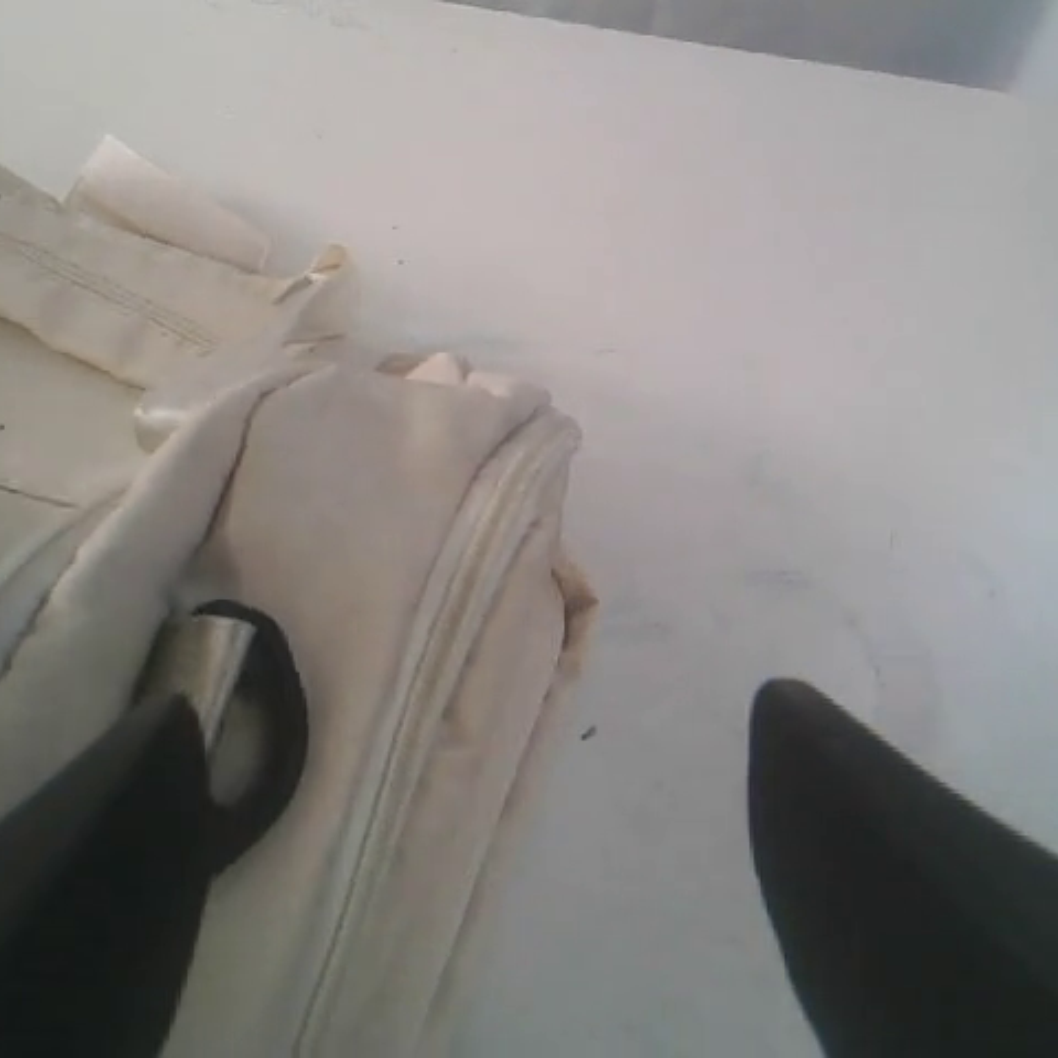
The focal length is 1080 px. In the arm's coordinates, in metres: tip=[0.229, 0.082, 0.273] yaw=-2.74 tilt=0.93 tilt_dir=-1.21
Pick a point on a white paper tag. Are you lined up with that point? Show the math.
White paper tag: pixel (166, 199)
Where the gripper would land if lowered vertically: (394, 1049)
Gap right in the picture ≈ -0.119 m
Gap up in the picture ≈ 0.337 m
Picture right, in the arm's axes = (cos(yaw), sin(yaw)) = (cos(-2.74), sin(-2.74)) = (-0.920, -0.391)
Picture up, in the arm's axes = (-sin(yaw), cos(yaw)) = (0.391, -0.920)
Move = gap right × picture right + gap up × picture up = -0.119 × (-0.920, -0.391) + 0.337 × (0.391, -0.920) = (0.241, -0.264) m
New position = tip + move = (0.229, 0.082) + (0.241, -0.264) = (0.470, -0.182) m
Distance to move = √(0.241² + (-0.264)²) = 0.357 m
Lined up (within 0.02 m)? 0.357 ≥ 0.02, so no
